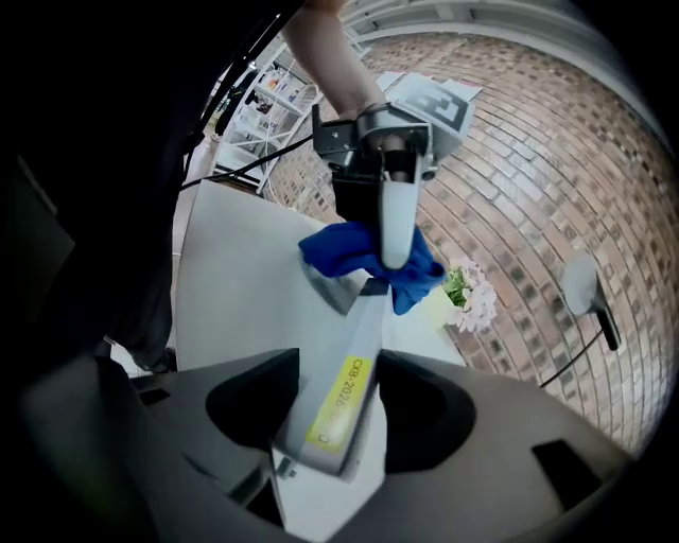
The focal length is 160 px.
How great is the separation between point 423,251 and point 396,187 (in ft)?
0.236

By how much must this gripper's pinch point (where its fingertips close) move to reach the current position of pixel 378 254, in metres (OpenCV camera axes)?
(0.043, -0.066, 0.033)

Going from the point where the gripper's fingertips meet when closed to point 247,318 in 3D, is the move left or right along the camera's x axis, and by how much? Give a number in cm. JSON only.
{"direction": "left", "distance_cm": 5.9}

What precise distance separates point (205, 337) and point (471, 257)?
0.620 meters

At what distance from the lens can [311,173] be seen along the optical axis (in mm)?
1032

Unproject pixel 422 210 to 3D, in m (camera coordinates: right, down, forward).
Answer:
(0.318, -0.220, 0.541)

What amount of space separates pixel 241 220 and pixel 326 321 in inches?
5.85

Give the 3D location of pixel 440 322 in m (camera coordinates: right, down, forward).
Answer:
(0.274, 0.144, 0.373)

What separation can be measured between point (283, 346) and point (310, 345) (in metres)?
0.025

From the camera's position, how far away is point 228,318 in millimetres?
96

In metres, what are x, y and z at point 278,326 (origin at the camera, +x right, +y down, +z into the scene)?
(-0.048, 0.046, 0.120)

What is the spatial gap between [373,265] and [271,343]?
0.351ft

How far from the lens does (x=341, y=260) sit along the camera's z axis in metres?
0.148

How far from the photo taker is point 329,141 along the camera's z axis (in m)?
0.123

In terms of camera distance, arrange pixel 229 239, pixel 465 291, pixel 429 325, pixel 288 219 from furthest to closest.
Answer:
pixel 429 325 → pixel 465 291 → pixel 288 219 → pixel 229 239

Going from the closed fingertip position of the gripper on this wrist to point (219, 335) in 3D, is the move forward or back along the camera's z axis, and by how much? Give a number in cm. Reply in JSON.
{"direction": "back", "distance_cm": 2.2}

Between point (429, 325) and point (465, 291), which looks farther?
point (429, 325)

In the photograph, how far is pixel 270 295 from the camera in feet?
0.436

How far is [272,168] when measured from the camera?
1504 mm

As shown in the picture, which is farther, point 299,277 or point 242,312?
point 299,277

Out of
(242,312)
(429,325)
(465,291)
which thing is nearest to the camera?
(242,312)

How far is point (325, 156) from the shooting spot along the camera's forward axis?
132 millimetres

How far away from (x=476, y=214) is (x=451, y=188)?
13.5cm

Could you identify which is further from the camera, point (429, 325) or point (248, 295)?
point (429, 325)

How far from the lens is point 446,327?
45.3 cm

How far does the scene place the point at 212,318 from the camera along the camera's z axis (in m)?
0.088

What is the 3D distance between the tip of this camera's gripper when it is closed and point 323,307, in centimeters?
6.4
